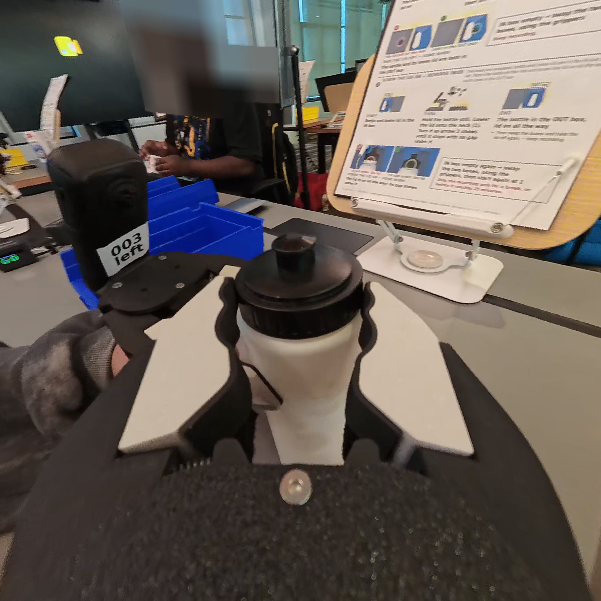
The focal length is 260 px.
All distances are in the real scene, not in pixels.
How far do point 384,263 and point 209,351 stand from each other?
18.70 inches

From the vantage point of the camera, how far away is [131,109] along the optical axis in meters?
3.064

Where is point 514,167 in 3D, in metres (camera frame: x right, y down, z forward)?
(0.248, -0.153, 0.309)

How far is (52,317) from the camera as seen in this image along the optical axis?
473 millimetres

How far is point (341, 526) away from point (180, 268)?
0.641 feet

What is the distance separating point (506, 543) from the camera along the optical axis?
0.145 feet

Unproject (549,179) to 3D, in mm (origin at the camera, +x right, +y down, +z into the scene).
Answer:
(272, -131, 292)

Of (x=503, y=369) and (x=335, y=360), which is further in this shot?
(x=503, y=369)

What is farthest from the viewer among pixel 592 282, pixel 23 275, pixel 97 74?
pixel 97 74

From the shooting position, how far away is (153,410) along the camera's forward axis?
65 millimetres

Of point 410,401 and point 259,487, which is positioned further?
point 410,401

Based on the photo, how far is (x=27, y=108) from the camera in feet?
8.403

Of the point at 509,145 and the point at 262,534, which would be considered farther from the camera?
the point at 509,145

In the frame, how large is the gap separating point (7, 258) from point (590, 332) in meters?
1.161

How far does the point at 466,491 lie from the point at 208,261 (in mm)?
209

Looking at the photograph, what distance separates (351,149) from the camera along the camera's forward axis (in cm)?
42.9

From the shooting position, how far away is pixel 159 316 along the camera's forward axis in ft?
0.583

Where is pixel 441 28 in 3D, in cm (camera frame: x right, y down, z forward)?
(18.3, -35.4, 35.0)

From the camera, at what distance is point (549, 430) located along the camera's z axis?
251 mm

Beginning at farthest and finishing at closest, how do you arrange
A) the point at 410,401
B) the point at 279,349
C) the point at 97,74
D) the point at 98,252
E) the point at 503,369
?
the point at 97,74 → the point at 503,369 → the point at 98,252 → the point at 279,349 → the point at 410,401

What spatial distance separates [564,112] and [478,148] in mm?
76

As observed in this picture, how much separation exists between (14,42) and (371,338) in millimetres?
4126

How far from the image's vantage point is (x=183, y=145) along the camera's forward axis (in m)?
1.245
